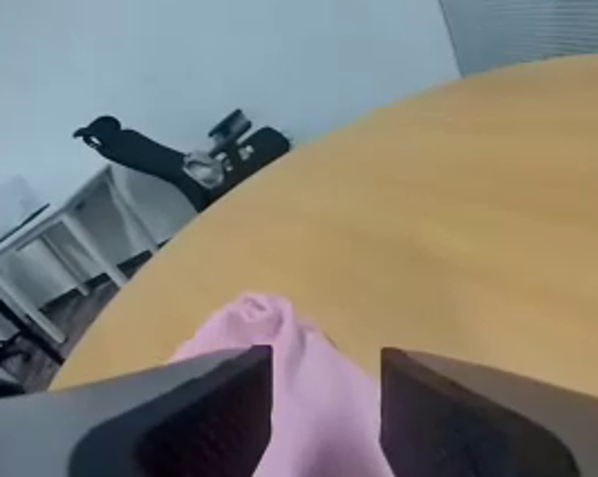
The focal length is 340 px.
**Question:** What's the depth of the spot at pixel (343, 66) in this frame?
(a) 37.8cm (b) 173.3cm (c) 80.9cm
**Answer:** (b)

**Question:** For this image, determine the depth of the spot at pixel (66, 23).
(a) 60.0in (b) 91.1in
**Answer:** (a)

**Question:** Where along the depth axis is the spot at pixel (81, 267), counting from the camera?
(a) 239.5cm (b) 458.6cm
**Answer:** (a)

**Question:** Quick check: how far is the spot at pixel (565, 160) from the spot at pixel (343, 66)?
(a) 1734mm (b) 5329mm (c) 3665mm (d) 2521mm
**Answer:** (a)

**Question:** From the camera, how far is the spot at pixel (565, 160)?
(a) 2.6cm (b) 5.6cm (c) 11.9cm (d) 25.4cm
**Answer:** (d)

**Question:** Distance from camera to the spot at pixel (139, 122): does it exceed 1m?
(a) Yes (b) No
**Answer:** (a)

